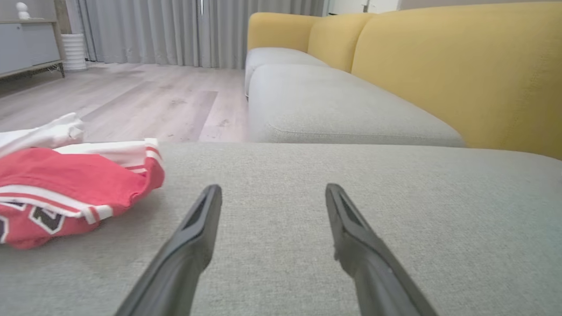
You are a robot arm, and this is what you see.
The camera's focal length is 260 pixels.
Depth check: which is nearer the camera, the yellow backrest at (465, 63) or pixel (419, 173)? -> Pixel (419, 173)
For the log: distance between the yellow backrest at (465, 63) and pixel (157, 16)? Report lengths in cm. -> Approx. 356.3 centimetres
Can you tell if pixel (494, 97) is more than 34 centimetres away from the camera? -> Yes
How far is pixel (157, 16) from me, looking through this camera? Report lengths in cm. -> Approx. 327.1 centimetres
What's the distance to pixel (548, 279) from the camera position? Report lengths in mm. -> Approx. 216 millimetres
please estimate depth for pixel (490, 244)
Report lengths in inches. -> Approx. 9.7 inches
